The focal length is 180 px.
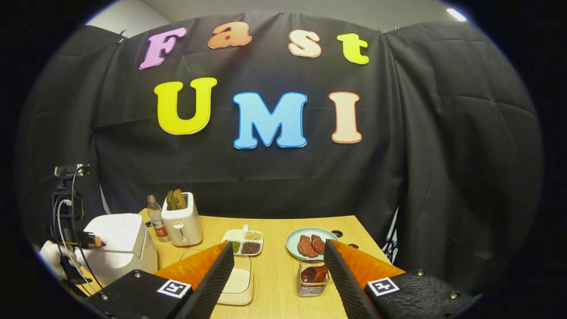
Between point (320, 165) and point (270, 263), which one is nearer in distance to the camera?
point (270, 263)

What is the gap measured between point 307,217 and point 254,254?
0.444m

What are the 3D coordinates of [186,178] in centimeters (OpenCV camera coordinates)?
(-48.0, 10.2, 79.2)

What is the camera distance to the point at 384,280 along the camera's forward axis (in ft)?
0.198

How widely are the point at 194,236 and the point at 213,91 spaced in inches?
28.46

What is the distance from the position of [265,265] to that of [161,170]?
0.717m

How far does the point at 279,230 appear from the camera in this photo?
2.272 feet

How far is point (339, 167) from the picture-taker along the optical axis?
881 millimetres

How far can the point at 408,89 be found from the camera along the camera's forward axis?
32.21 inches

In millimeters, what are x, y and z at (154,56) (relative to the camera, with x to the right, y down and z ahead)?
(-737, -702, 660)

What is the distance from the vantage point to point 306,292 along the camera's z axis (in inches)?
13.14

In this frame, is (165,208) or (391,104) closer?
(165,208)

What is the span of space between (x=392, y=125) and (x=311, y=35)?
0.760 meters

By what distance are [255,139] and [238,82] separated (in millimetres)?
334

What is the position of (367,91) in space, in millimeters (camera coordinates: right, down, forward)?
(481, -447, 876)

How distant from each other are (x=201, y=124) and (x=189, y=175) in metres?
0.288

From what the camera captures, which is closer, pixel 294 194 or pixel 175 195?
pixel 175 195

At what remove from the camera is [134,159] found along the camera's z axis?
72.1 centimetres

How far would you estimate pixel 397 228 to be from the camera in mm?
865

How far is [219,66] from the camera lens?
74.6 centimetres

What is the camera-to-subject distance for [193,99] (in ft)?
2.462
